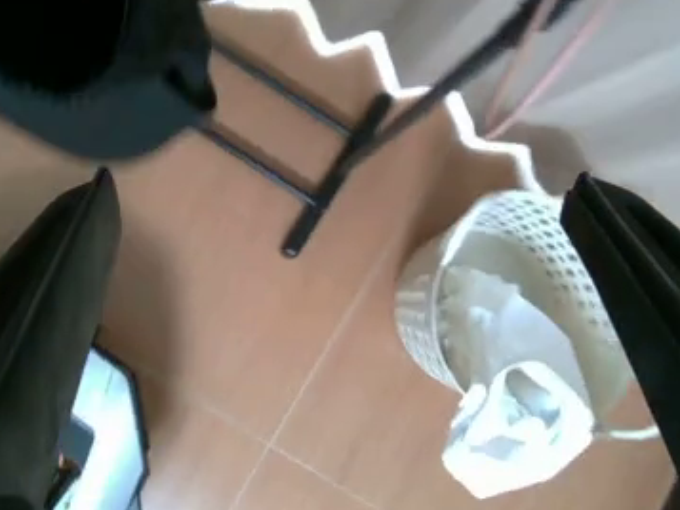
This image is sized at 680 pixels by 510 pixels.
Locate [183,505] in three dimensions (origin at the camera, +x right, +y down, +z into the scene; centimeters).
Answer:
(-30.4, 48.5, 120.7)

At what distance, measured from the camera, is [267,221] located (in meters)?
1.27

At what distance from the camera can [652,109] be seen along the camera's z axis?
3.292 feet

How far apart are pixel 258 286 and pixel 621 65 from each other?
0.75 m

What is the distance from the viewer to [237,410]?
1239mm

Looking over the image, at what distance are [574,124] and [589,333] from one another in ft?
1.30

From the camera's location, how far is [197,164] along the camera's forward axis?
124.6 centimetres

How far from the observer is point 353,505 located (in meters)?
1.28

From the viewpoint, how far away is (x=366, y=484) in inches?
50.86

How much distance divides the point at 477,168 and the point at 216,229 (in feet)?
1.93

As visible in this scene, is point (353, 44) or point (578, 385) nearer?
point (578, 385)

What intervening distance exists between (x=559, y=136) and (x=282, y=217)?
0.58m

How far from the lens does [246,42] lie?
4.195 feet

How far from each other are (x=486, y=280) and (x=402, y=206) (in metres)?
0.25

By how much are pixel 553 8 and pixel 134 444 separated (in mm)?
833

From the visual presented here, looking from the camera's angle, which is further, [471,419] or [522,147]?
[522,147]

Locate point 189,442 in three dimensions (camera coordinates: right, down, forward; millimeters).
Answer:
(-295, 366, 1215)

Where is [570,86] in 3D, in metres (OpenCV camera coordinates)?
(0.378, -0.279, 1.033)

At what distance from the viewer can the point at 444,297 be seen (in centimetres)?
118.5

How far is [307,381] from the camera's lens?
1.27 metres
